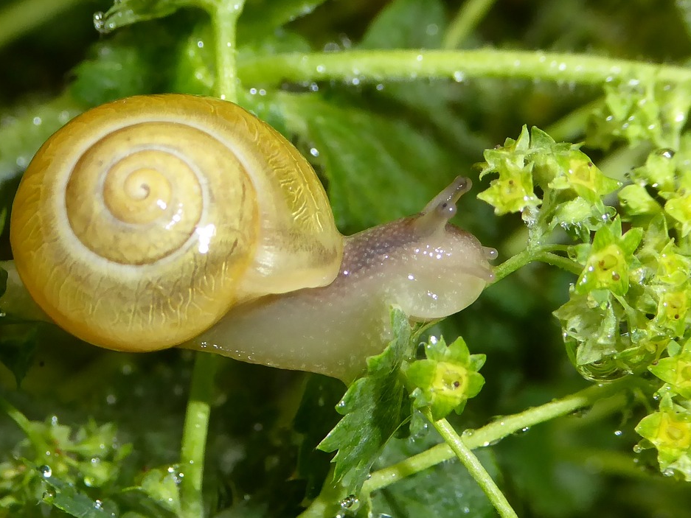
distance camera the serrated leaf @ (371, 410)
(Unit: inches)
Approx. 2.6 inches.
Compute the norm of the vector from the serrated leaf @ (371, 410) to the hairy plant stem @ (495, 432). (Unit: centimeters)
Approx. 0.7 centimeters.
